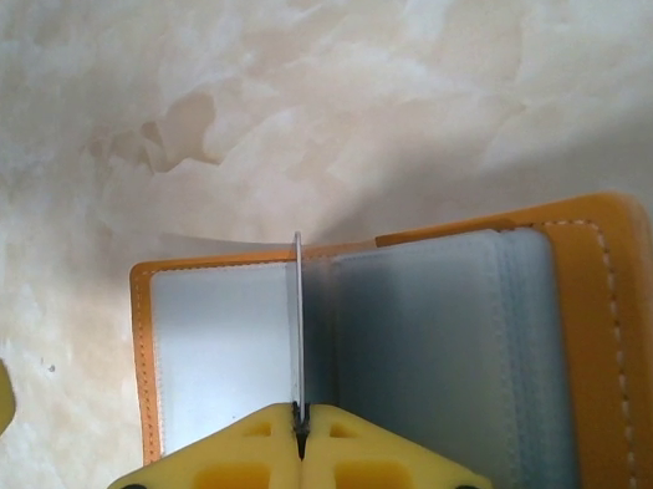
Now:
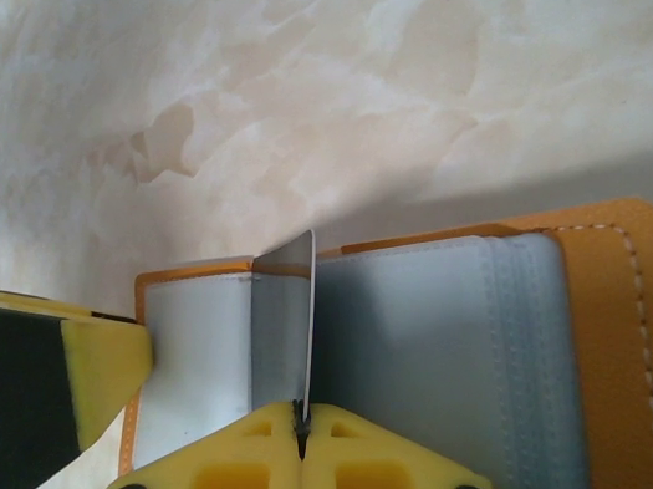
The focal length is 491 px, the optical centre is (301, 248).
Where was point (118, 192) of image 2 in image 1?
[130, 182]
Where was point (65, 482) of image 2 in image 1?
[90, 476]
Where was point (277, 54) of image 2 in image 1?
[307, 41]
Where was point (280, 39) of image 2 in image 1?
[309, 26]
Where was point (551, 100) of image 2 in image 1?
[598, 85]
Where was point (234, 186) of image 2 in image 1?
[267, 172]
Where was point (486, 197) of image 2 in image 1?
[538, 176]
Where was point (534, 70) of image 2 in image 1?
[580, 57]
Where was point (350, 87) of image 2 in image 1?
[390, 74]
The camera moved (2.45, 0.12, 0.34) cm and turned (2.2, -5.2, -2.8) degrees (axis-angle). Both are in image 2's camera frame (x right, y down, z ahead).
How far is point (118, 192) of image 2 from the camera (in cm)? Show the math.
Match in image 1: (130, 182)
Lens distortion: small
Corrected for the turn = (130, 182) rotated by (-2.2, 5.2, 2.8) degrees = (182, 196)
Disparity in x = 182 - 118 = 64 px
Pixels from centre = 182 - 301 = -119 px
Depth = (focal length * move right - pixels from centre * move ahead) / disparity = (491 * 2.45 - (-119) * 0.34) / 64 = (1202.95 - (-40.46)) / 64 = 1243.41 / 64 = 19.4 cm
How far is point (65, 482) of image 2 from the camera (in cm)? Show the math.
Match in image 1: (90, 476)
Lens distortion: small
Corrected for the turn = (90, 476) rotated by (-2.2, 5.2, 2.8) degrees = (127, 481)
Disparity in x = 127 - 65 = 62 px
Pixels from centre = 127 - 301 = -174 px
Depth = (focal length * move right - pixels from centre * move ahead) / disparity = (491 * 2.45 - (-174) * 0.34) / 62 = (1202.95 - (-59.16)) / 62 = 1262.11 / 62 = 20.4 cm
